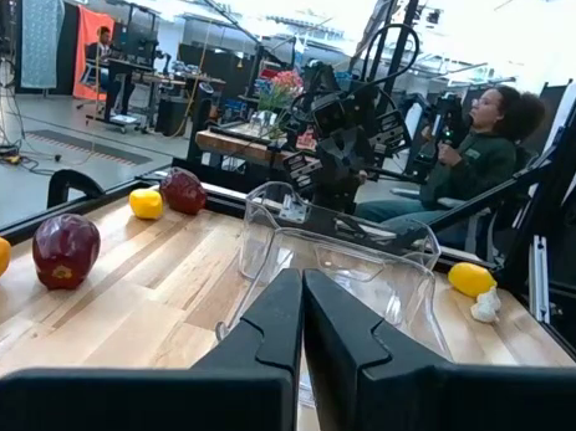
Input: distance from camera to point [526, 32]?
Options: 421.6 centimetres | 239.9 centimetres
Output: 421.6 centimetres
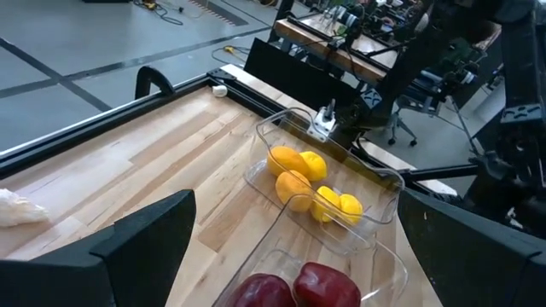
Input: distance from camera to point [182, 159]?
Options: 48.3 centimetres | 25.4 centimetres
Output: 48.3 centimetres
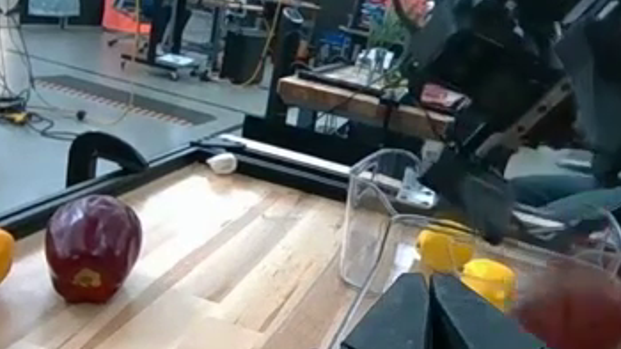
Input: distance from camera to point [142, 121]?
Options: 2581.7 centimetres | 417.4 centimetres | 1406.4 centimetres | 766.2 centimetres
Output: 417.4 centimetres
